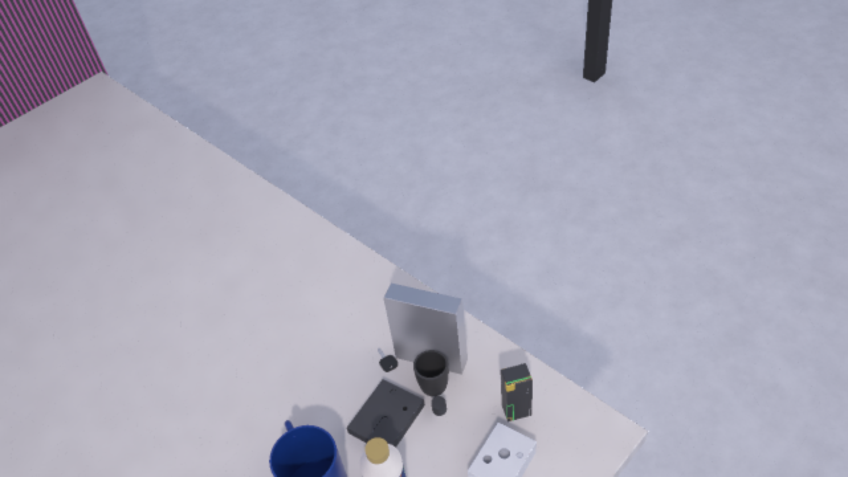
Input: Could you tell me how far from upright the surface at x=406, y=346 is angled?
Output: 0°
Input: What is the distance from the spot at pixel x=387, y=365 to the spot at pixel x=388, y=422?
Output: 10.8cm
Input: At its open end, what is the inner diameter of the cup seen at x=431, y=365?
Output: 4.5cm
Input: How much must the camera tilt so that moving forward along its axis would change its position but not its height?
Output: 47°
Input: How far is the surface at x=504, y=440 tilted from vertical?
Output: 90°
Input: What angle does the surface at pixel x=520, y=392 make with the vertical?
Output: 0°
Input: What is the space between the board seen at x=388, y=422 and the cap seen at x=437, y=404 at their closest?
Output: 1.2cm
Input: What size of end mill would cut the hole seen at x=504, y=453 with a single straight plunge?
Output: 1.6cm
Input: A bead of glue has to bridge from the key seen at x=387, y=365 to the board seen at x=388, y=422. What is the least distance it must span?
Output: 2.2cm
